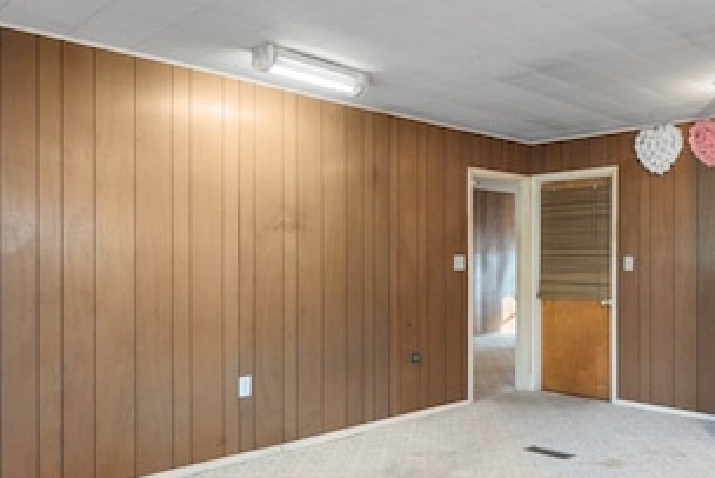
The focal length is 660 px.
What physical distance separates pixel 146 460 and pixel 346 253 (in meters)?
1.88

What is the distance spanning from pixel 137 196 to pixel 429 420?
273 centimetres

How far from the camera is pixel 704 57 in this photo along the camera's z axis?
3535 mm

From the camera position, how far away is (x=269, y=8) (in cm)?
324

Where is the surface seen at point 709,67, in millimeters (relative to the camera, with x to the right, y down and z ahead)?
(2120, -1039, 3700)

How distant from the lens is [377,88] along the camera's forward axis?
4558 mm

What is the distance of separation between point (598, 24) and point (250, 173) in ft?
7.86

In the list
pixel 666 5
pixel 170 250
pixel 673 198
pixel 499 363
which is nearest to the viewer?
pixel 666 5

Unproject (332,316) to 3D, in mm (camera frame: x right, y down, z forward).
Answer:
(-140, 569, 4897)

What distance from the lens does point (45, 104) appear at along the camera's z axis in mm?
3813

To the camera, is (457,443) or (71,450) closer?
(71,450)

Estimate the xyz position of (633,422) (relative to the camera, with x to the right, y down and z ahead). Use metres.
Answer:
(2.19, 1.45, 4.86)

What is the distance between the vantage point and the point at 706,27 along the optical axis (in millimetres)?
3074

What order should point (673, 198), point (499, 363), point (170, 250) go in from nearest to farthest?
point (170, 250)
point (673, 198)
point (499, 363)

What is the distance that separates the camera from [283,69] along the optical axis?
3.92 meters

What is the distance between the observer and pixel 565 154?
609 centimetres

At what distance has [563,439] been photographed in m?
4.51

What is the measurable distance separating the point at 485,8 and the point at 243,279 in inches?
92.7

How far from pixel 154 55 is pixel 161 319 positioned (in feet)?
4.99

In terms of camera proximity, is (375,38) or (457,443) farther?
(457,443)

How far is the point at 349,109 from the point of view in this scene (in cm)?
503

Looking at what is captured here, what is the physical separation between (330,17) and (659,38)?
1691 millimetres

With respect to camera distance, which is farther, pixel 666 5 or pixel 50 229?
pixel 50 229
